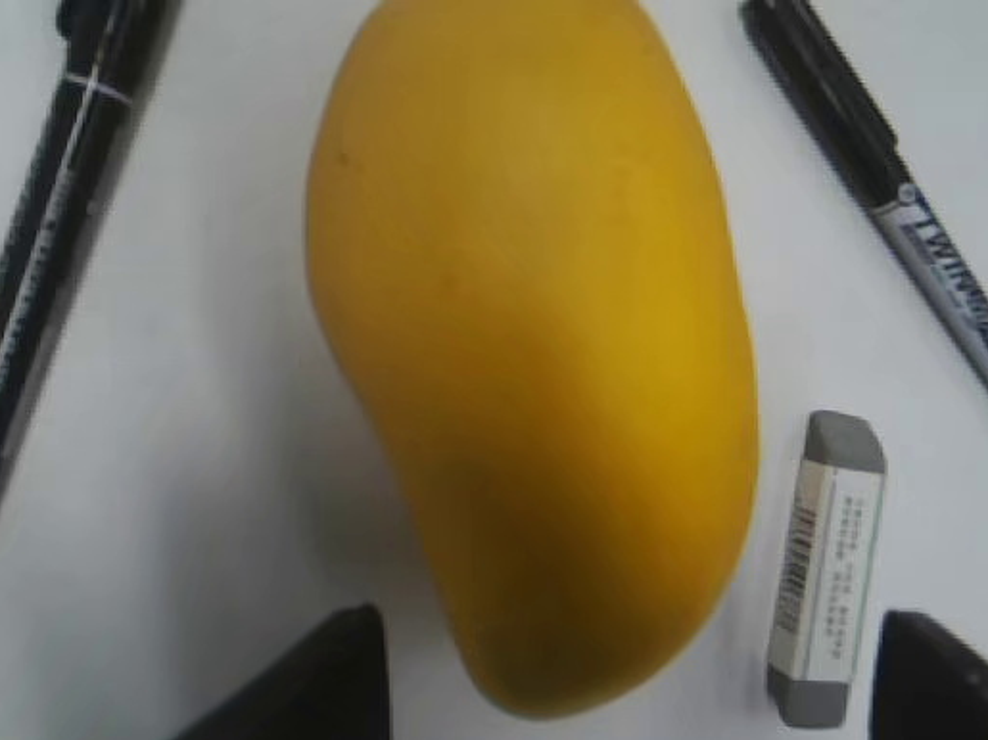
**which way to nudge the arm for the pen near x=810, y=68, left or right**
right

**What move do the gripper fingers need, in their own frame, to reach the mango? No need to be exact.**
0 in to the left, 2 in up, 0 in forward

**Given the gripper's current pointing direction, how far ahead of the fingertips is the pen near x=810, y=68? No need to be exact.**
around 4 in

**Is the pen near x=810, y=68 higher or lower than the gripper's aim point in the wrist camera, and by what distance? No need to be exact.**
3 in up

